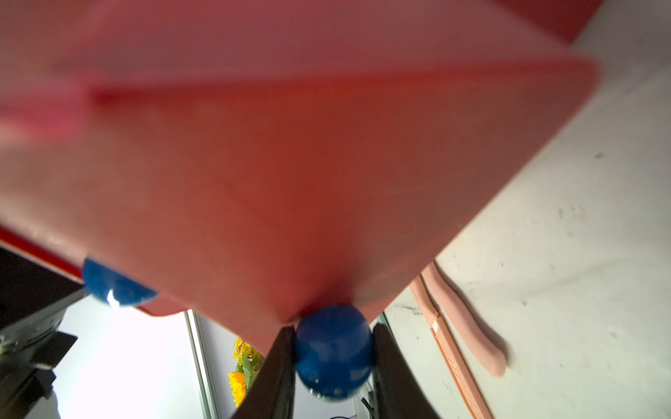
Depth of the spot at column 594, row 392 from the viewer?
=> 11 cm
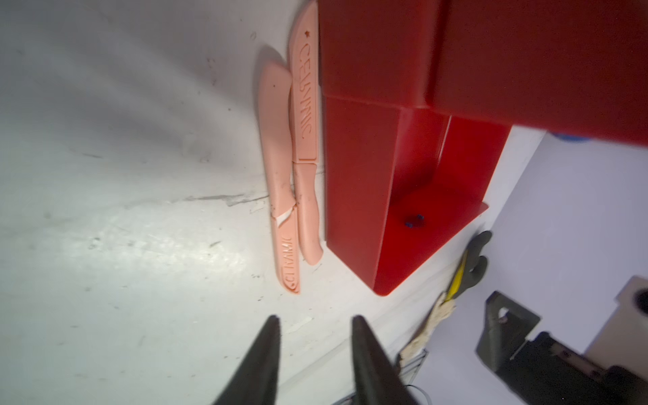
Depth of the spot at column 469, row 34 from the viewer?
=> 8 cm
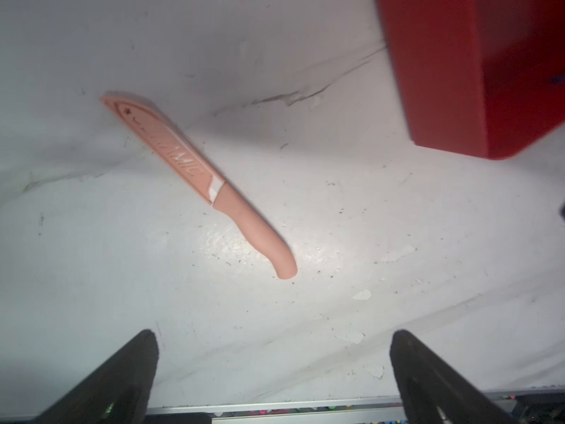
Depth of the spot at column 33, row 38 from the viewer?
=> 13 cm
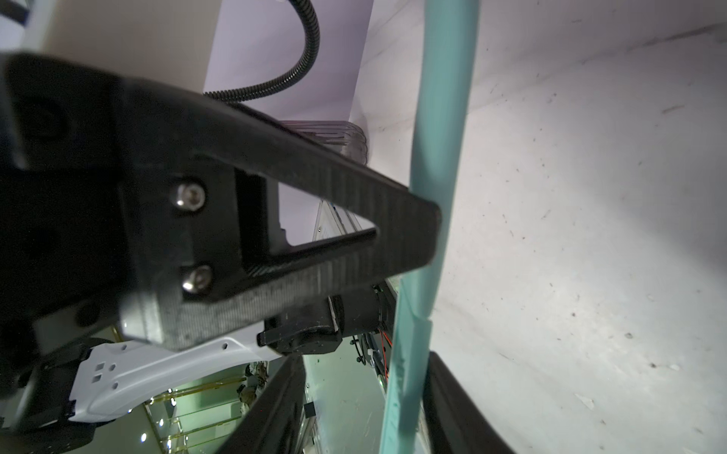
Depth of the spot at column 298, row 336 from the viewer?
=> 28 cm
